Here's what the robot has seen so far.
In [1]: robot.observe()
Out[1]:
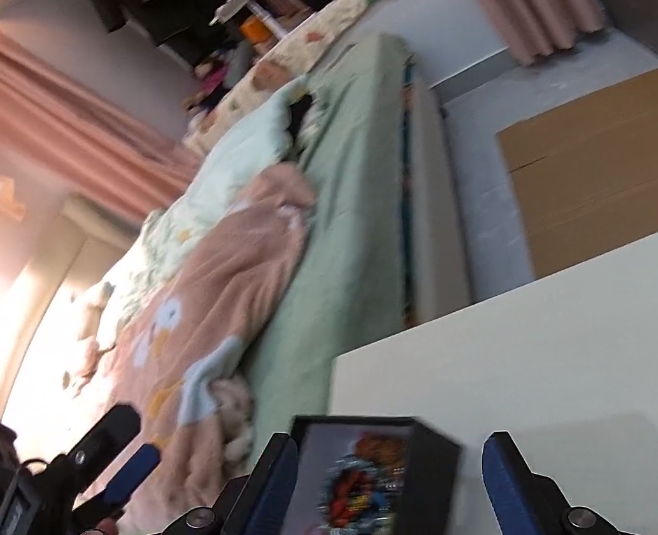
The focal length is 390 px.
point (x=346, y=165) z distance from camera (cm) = 65.4
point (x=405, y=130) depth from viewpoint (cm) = 94.4
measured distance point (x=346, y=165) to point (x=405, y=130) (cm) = 37.4
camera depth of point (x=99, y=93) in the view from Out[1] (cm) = 170.8
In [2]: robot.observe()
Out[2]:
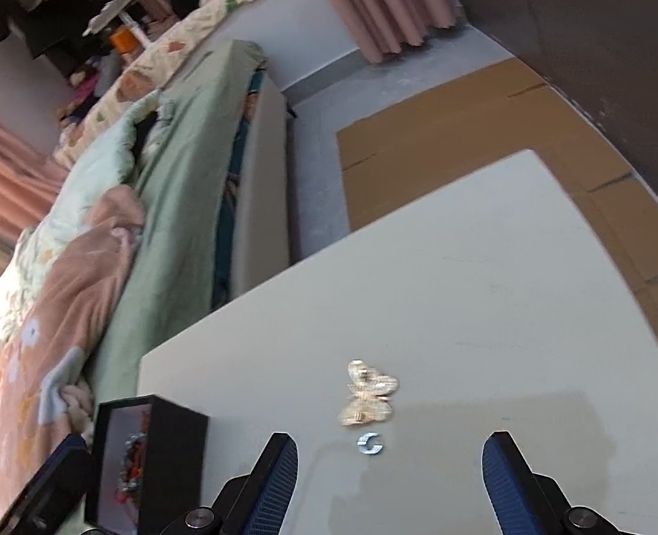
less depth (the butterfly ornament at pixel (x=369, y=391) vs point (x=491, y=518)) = point (x=491, y=518)
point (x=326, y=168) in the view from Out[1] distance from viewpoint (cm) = 70.2
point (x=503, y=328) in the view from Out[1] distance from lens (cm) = 24.8
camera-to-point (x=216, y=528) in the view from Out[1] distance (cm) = 6.9
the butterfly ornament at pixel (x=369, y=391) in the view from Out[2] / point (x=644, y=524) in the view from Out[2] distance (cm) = 17.6
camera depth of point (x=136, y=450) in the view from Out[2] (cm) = 30.0
